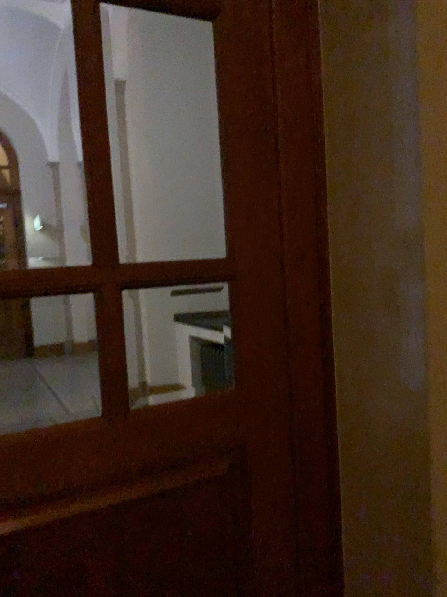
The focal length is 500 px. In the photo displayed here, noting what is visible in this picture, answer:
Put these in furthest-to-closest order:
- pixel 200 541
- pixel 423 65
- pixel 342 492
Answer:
pixel 342 492 > pixel 200 541 > pixel 423 65

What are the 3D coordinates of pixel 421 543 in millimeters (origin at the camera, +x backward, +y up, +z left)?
(-1228, -623, -493)

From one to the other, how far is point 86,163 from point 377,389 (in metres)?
0.94

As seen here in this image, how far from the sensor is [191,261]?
1.29 meters

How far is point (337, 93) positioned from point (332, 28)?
177 mm

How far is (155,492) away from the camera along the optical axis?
129 cm

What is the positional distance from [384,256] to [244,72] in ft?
2.07

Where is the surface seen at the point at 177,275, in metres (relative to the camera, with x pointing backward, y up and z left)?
(-1.24, 0.04, 0.11)

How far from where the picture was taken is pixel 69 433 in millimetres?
1184

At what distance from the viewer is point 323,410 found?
1.49 meters

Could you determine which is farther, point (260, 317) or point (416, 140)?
point (260, 317)

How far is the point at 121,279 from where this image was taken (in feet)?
3.97

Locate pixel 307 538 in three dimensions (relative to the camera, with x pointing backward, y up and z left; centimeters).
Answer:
(-148, -74, -25)

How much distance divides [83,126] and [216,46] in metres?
0.45

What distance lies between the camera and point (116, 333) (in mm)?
1244

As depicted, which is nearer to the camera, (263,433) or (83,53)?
(83,53)

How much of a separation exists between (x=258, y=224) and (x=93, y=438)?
0.72 m

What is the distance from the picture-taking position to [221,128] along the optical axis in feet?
4.37

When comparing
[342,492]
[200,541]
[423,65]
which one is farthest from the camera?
[342,492]

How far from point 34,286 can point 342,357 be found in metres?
0.87

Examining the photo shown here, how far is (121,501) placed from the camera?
4.09 ft

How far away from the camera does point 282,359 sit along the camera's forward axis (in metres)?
1.44

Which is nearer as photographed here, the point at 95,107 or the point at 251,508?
the point at 95,107
